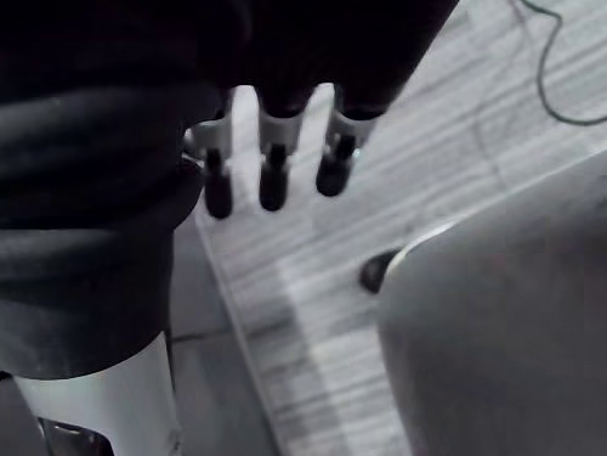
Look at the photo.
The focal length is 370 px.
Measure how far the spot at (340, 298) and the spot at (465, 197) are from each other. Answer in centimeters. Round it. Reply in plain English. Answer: Between the spot at (340, 298) and the spot at (465, 197), the distance is 23 cm.
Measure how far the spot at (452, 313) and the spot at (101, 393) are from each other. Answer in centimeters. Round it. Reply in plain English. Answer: Between the spot at (452, 313) and the spot at (101, 393), the distance is 12 cm.
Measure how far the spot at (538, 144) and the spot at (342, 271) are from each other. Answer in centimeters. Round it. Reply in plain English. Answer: Between the spot at (538, 144) and the spot at (342, 271), the distance is 31 cm.
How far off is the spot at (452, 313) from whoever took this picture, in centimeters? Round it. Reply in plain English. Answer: The distance between the lens and the spot at (452, 313) is 14 cm.
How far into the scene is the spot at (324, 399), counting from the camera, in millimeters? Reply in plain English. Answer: The camera is separated from the spot at (324, 399) by 583 mm.
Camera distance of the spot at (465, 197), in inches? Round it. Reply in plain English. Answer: The depth of the spot at (465, 197) is 21 in.
